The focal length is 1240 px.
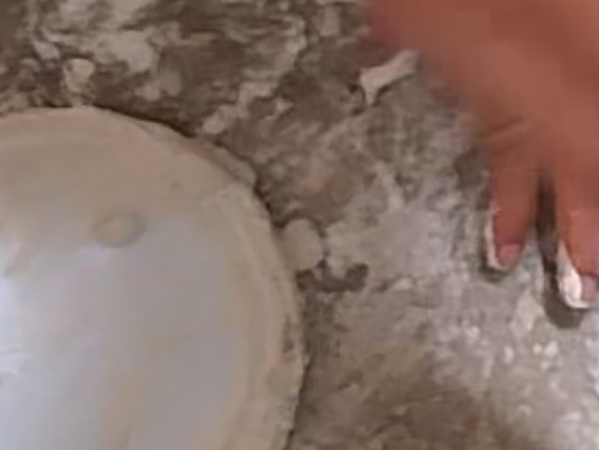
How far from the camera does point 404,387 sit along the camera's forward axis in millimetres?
468

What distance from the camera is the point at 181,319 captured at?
463 millimetres

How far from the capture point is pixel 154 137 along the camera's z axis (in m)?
0.477

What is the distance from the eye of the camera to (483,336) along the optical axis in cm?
47.1

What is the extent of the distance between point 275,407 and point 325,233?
0.239ft

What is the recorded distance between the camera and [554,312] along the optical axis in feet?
1.547

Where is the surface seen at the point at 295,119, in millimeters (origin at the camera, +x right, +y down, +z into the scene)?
(-2, -41, 489)

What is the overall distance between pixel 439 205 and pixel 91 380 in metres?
0.149

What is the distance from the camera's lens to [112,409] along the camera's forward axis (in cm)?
45.5

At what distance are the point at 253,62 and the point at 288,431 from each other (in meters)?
0.146

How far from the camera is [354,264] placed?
480 millimetres

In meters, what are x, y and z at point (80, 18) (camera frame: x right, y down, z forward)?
(-0.088, -0.083, 0.498)

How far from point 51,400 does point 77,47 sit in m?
0.142

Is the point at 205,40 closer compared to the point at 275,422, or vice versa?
the point at 275,422

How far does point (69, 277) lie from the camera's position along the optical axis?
0.467 meters

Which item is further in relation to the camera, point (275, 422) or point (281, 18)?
point (281, 18)

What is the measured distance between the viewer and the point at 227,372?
458 mm

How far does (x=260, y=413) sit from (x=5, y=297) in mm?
106

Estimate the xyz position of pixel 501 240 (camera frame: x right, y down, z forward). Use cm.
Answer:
(7.3, 0.6, 45.9)

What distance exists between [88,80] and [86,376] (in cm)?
11.9
